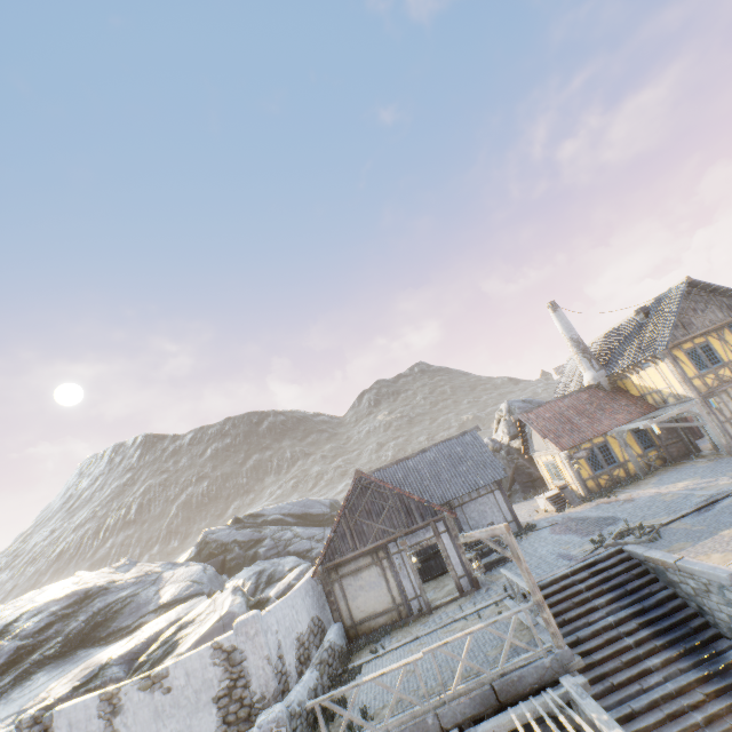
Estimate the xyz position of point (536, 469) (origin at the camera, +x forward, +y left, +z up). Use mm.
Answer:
(28609, -13366, -8091)

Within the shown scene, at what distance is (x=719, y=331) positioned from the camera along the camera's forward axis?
20.1 meters

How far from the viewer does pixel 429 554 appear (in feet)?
61.0

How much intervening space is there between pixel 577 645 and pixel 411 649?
16.5 feet

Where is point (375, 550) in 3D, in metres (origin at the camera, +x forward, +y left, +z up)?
(15.10, -0.40, -7.62)

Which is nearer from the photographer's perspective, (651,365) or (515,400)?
(651,365)

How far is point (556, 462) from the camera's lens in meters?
22.3

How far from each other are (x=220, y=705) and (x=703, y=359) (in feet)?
85.1

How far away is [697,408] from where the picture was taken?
745 inches

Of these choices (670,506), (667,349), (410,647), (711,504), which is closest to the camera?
(410,647)

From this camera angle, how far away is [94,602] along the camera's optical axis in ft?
66.8

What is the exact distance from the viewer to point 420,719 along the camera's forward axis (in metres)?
8.52

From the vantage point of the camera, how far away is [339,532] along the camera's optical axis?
15.2 m

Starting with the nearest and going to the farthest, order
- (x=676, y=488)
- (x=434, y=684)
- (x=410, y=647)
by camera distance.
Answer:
(x=434, y=684)
(x=410, y=647)
(x=676, y=488)

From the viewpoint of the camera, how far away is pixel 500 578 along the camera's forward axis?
48.7 ft

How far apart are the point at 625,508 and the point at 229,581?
23.9 meters

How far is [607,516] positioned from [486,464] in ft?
19.8

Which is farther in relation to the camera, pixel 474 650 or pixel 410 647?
pixel 410 647

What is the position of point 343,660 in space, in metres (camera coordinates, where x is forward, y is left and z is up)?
(12.86, 0.78, -10.35)

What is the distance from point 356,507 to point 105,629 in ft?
50.7

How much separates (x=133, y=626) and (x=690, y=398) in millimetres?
31404

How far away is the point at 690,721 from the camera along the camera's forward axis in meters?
8.74

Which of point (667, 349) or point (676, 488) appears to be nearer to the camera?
point (676, 488)
